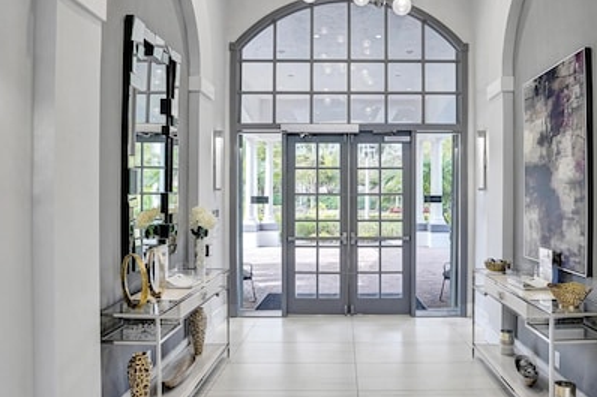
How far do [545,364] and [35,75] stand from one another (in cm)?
406

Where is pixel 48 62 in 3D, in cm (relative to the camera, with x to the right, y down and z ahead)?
(-115, -63, 273)

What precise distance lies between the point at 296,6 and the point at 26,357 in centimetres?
523

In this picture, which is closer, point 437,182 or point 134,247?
point 134,247

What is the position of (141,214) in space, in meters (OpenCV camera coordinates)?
(-1.04, 0.11, 3.91)

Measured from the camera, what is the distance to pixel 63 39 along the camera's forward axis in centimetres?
280

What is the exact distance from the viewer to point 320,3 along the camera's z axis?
6.84 metres

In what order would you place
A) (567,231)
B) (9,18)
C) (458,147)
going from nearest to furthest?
1. (9,18)
2. (567,231)
3. (458,147)

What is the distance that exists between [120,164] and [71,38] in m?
1.09

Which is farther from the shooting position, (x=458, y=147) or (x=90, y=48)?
(x=458, y=147)

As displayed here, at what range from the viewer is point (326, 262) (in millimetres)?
6930

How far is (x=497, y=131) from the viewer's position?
5.40m

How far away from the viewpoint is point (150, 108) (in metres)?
4.26

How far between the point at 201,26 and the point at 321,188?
2.39 m

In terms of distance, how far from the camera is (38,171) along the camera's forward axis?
2748mm

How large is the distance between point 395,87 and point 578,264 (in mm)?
3686

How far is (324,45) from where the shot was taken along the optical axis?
22.5 feet

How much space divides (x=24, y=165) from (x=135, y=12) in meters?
1.81

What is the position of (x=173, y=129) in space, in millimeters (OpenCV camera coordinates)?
(-1010, -564, 4739)

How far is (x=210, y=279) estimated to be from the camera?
14.8ft

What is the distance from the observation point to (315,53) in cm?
688

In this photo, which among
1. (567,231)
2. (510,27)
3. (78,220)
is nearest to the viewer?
(78,220)

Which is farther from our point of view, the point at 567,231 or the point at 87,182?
the point at 567,231
